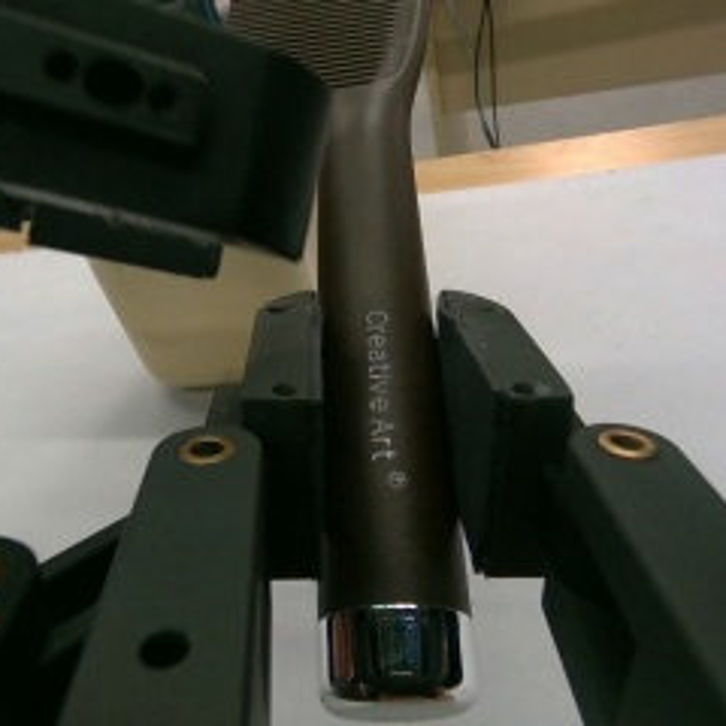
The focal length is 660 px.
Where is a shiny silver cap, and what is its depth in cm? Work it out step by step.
Pixel: (397, 670)
Opposite edges: (322, 663), (470, 663)
Apparent size = 470 - 322 = 148 px
Actual size ~ 1.6 cm
Distance = focal length * actual size / apparent size = 660 * 1.6 / 148 = 7.1 cm
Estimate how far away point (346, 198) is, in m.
0.10
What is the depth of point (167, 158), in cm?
7.3
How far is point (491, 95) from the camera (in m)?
1.45
